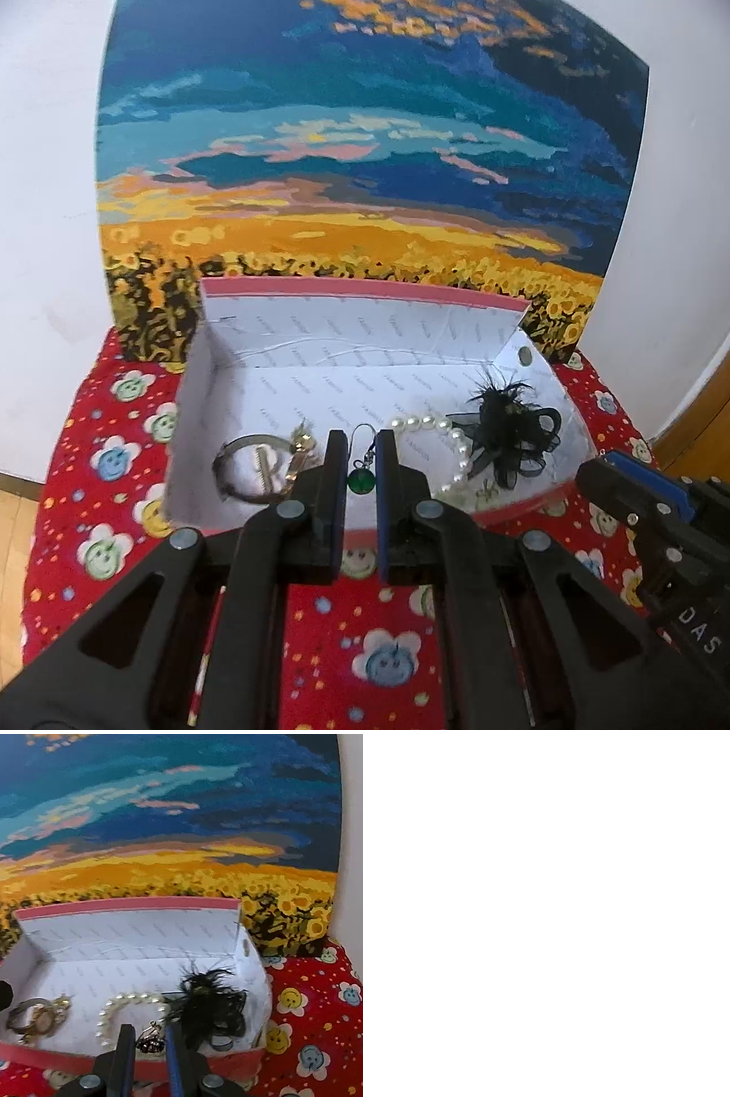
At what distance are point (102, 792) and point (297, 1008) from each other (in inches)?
12.16

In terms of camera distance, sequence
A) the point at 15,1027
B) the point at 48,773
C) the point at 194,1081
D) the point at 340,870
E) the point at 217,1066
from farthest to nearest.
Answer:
the point at 340,870 > the point at 48,773 > the point at 15,1027 > the point at 217,1066 > the point at 194,1081

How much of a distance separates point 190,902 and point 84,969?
0.161 meters

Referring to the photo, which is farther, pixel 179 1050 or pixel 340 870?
pixel 340 870

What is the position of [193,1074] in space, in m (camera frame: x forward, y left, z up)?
(0.075, -0.005, -0.052)

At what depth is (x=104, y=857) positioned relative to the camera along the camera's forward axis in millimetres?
281

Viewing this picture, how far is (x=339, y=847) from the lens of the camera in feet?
0.864

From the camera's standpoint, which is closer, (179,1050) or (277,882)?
(179,1050)

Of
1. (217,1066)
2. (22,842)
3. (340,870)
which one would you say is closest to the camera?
(217,1066)

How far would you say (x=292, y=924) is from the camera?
307mm

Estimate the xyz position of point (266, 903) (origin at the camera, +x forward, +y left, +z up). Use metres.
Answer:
(0.298, -0.100, 0.017)

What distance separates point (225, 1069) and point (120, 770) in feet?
0.962

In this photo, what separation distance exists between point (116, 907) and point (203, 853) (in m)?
0.112

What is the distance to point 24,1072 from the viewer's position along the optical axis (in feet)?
0.602

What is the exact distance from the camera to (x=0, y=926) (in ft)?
1.044

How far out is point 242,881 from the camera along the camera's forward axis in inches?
11.38

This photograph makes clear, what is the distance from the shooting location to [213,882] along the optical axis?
11.45 inches

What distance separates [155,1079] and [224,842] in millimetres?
239

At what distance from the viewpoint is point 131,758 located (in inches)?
9.30

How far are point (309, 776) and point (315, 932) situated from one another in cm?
19.1

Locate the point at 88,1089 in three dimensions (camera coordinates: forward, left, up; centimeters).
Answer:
(6.2, 2.7, -5.2)

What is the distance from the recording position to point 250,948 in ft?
0.858

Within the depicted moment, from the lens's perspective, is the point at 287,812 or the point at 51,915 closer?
the point at 287,812
